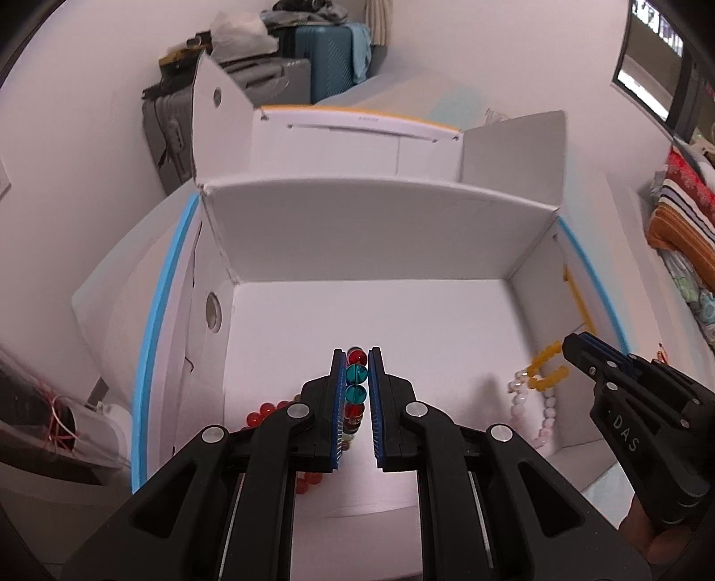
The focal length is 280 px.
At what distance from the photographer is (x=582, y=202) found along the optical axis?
54.4cm

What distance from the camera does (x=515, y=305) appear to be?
29.6 centimetres

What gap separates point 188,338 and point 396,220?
0.602ft

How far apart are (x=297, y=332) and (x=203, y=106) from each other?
218 millimetres

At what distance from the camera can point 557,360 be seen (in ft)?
0.746

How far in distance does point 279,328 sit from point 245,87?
586 millimetres

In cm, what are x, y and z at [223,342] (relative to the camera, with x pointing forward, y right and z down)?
(22.3, -11.8, 4.3)

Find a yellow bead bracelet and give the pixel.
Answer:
(543, 370)

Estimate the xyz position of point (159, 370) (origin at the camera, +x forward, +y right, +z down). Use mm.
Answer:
(110, -100, 39)

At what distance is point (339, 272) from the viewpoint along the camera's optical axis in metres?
0.275

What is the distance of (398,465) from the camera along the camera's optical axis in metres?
0.062

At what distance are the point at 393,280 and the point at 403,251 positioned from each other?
4.4cm

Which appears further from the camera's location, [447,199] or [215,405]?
[447,199]

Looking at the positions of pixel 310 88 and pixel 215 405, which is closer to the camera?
pixel 215 405

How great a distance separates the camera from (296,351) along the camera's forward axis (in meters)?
0.237

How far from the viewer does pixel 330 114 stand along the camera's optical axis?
351 mm

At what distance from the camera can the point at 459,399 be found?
228 millimetres

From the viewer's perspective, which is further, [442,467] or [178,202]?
[178,202]
